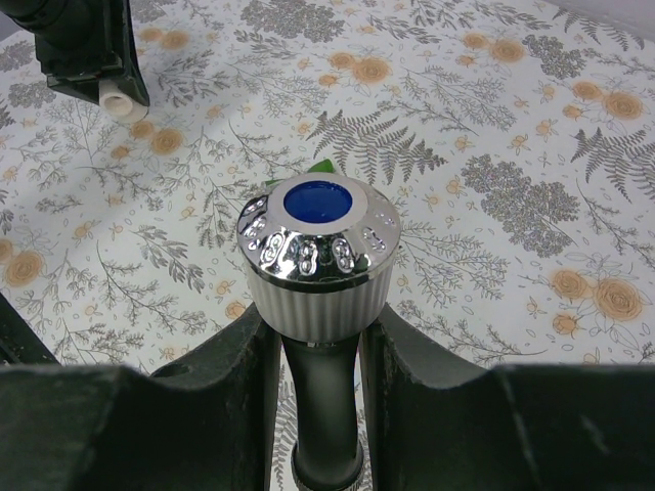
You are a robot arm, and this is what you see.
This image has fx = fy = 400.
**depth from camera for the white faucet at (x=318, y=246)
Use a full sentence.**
The depth of the white faucet at (x=318, y=246) is 3.3in.

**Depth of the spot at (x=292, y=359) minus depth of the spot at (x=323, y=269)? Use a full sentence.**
Subtracting the depth of the spot at (x=323, y=269) from that of the spot at (x=292, y=359) gives 1.2in.

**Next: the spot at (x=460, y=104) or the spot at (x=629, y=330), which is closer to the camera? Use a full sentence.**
Of the spot at (x=460, y=104) and the spot at (x=629, y=330), the shallower in depth is the spot at (x=629, y=330).

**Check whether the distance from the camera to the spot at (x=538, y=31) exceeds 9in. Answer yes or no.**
Yes

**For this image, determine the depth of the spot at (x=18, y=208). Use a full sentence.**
From the lens, the spot at (x=18, y=208) is about 17.5in away.

